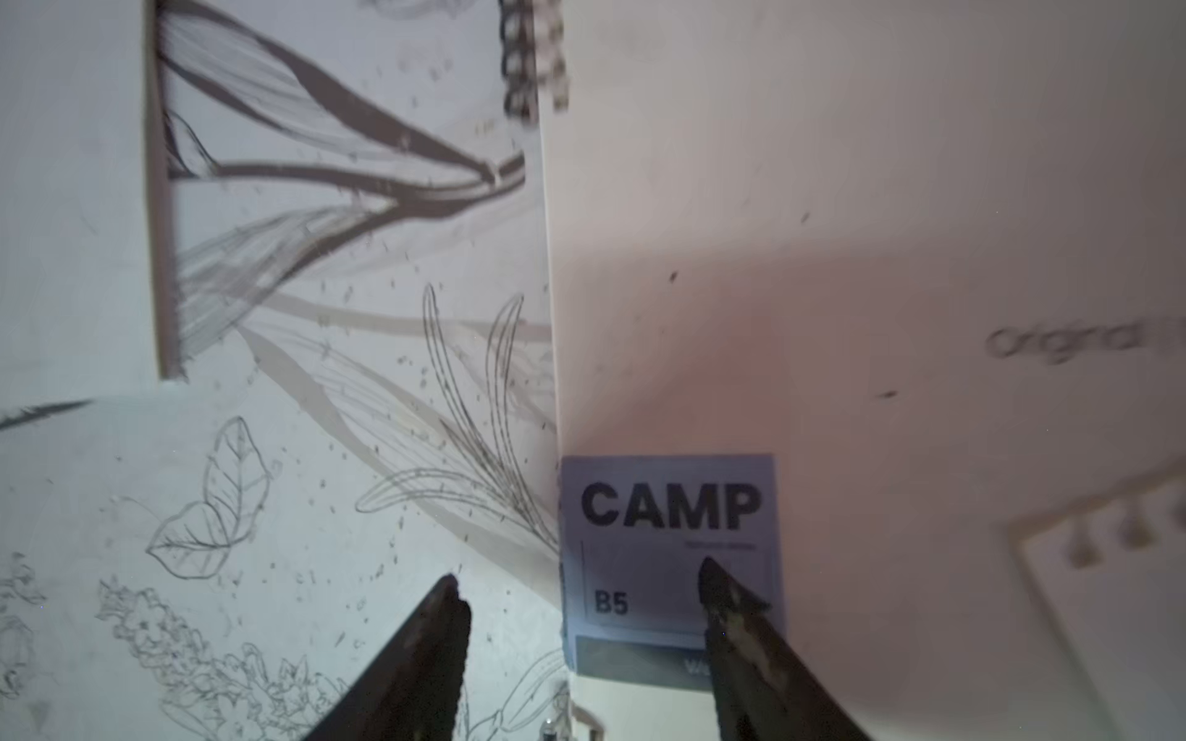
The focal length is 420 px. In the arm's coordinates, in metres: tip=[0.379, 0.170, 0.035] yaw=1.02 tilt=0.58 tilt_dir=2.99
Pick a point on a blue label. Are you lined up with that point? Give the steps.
Blue label: pixel (668, 551)
Where the gripper would land: (603, 566)
Error right in the image ≈ 0.018 m
Error up in the image ≈ 0.005 m
Image right, in the arm's axes = (cos(yaw), sin(yaw)) = (cos(1.02), sin(1.02)) = (0.523, 0.852)
Image up, in the arm's axes = (-sin(yaw), cos(yaw)) = (-0.852, 0.523)
Move = error right × image right + error up × image up = 0.018 × (0.523, 0.852) + 0.005 × (-0.852, 0.523) = (0.005, 0.018) m
Goal = tip + move = (0.379, 0.170) + (0.005, 0.018) = (0.384, 0.188) m
Length of the move = √(0.005² + 0.018²) = 0.019 m
Lined up (within 0.02 m)? 0.019 < 0.02, so yes
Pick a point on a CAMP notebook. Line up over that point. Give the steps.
CAMP notebook: pixel (834, 255)
Where the gripper would land: (603, 566)
Error right in the image ≈ 0.059 m
Error up in the image ≈ 0.078 m
Image right, in the arm's axes = (cos(yaw), sin(yaw)) = (cos(1.02), sin(1.02)) = (0.523, 0.852)
Image up, in the arm's axes = (-sin(yaw), cos(yaw)) = (-0.852, 0.523)
Move = error right × image right + error up × image up = 0.059 × (0.523, 0.852) + 0.078 × (-0.852, 0.523) = (-0.036, 0.091) m
Goal = tip + move = (0.379, 0.170) + (-0.036, 0.091) = (0.343, 0.261) m
Length of the move = √((-0.036)² + 0.091²) = 0.098 m
Already lined up (within 0.02 m)? 0.098 ≥ 0.02, so no
